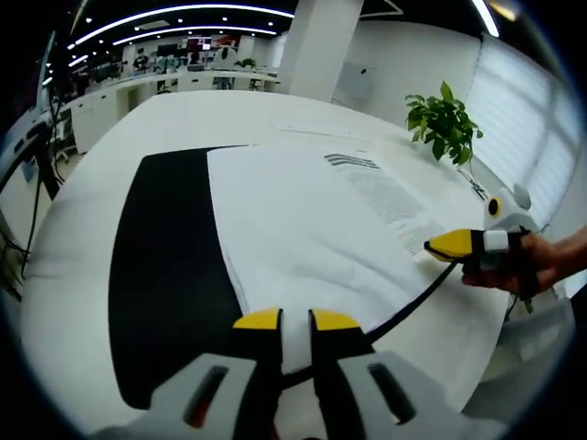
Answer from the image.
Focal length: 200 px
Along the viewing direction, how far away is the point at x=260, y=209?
It's 20.0 cm away.
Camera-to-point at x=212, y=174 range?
Maybe 22.9 cm.
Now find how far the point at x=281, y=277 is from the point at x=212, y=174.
Approximately 16.1 cm.
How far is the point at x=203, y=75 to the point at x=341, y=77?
That's roughly 249.1 cm.
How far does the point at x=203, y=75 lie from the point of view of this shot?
Around 147.1 cm.
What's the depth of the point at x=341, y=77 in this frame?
Close to 277.7 cm.
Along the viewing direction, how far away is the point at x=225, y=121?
Approximately 39.0 cm.
